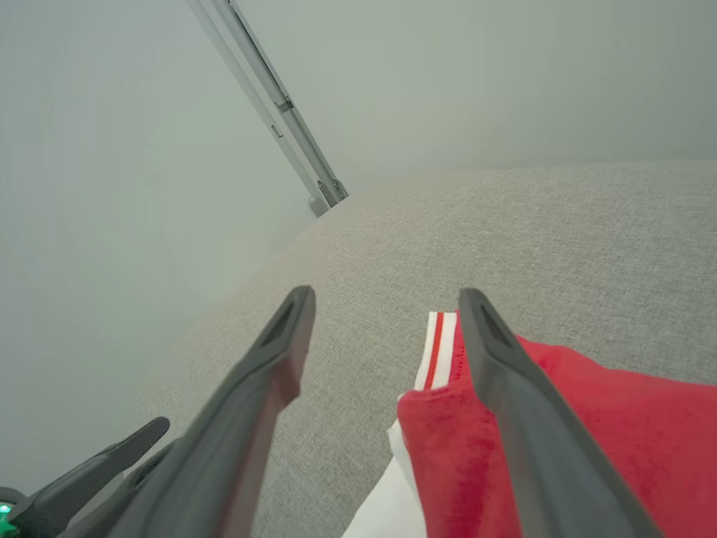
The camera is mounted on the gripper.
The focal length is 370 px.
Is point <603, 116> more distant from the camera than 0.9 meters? no
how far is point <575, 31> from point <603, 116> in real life 0.131 meters
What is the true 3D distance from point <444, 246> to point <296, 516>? 0.233 meters
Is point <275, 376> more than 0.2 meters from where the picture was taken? no
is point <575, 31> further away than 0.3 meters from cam yes
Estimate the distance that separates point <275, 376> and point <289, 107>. 1.066 meters
